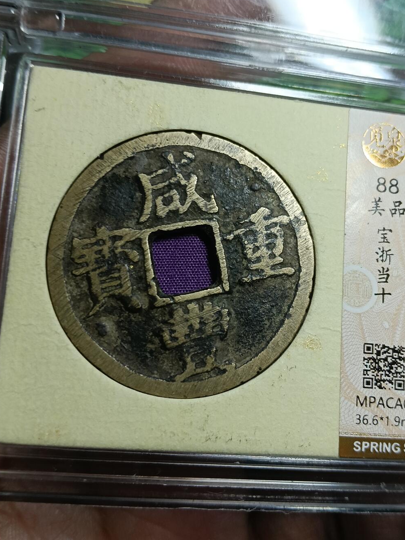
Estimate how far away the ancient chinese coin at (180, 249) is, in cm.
7.9
